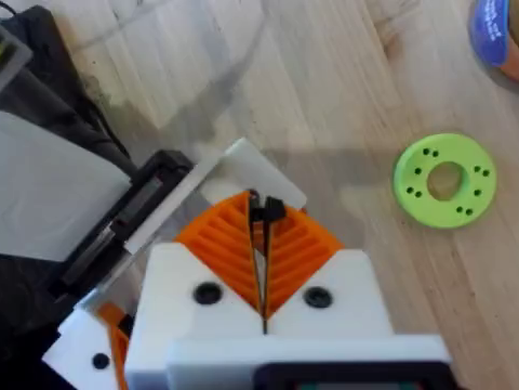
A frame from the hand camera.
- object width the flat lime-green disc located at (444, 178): 9.0 cm
